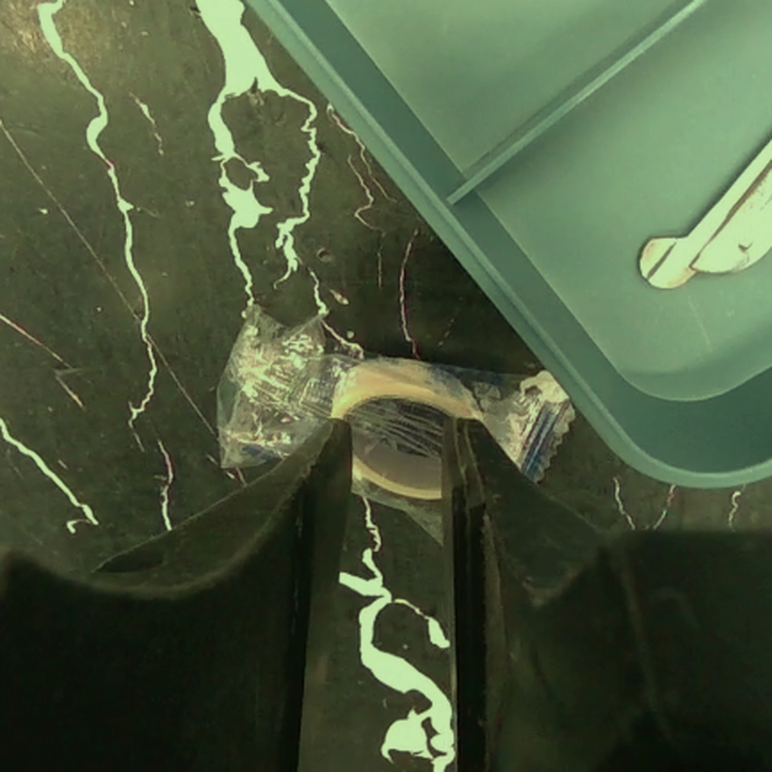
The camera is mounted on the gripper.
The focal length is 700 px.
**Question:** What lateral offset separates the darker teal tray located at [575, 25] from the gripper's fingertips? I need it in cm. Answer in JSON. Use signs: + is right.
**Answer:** {"right_cm": 3.6}

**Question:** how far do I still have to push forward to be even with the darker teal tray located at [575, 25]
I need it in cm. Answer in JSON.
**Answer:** {"answer_cm": 4.7}

